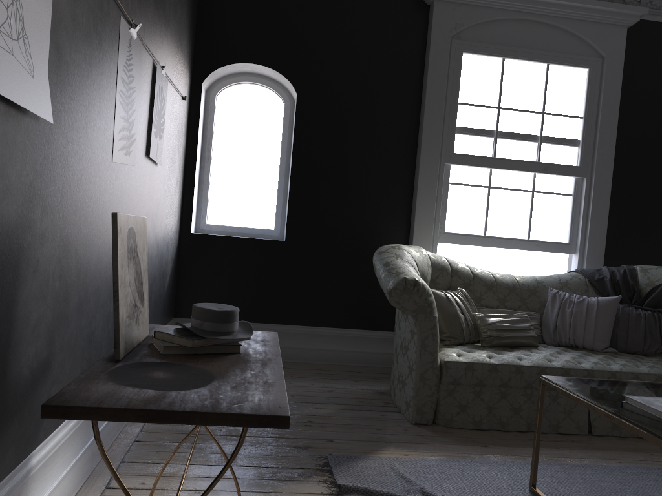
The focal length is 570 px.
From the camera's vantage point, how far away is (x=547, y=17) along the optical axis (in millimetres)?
5191

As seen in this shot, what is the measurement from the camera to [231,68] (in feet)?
16.9

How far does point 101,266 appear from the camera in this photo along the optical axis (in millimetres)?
2613

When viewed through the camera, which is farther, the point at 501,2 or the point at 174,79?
the point at 501,2

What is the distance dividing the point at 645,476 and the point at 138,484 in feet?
8.48

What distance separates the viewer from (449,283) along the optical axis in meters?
4.58

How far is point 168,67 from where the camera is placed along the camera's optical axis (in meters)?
3.85

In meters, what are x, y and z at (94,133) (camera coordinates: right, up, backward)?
(-0.97, 0.52, -2.35)

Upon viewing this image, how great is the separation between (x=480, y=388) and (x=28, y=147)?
2.97 m

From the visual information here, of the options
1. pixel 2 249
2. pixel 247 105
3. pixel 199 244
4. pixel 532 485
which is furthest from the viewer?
pixel 247 105

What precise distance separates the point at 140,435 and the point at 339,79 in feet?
11.4

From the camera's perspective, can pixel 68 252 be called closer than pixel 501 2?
Yes

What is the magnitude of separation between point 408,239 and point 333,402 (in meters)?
1.87

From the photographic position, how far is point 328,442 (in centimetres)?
319

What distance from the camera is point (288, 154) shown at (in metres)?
5.41

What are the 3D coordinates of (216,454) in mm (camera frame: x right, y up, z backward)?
(-574, -984, -2883)

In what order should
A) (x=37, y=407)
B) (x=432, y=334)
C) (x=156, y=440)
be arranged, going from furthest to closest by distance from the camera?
(x=432, y=334) > (x=156, y=440) > (x=37, y=407)

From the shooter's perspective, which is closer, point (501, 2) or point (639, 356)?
point (639, 356)

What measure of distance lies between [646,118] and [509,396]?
3.43 metres

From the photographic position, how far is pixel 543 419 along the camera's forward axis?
3688 millimetres

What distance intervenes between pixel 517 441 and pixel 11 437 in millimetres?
2787

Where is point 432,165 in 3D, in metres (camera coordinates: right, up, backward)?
(0.90, 0.84, -5.12)

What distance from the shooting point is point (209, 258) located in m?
5.06
